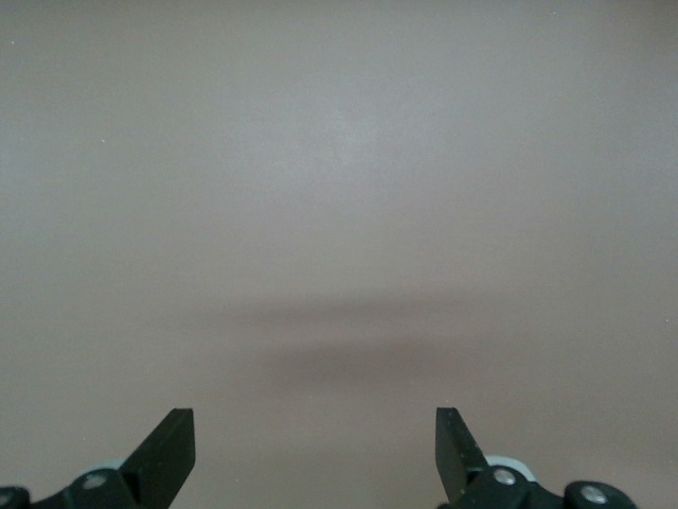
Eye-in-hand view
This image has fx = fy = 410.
[request] Can you tell how far the point at (268, 429) is from the camera?
[reply] 620 millimeters.
[request] i need the depth for the point at (284, 115)
[reply] 560 millimeters.
[request] how far away is the point at (500, 116) from the camera in this shot
[reply] 558 millimeters.
[request] How far into the scene is the point at (173, 367), counting from the camera?
[reply] 609 millimeters.
[request] Give me the range from the camera to the point at (371, 106).
[reply] 558 millimeters.
[request] What depth would a depth sensor at the camera report for the point at (551, 243)?
[reply] 581 millimeters.
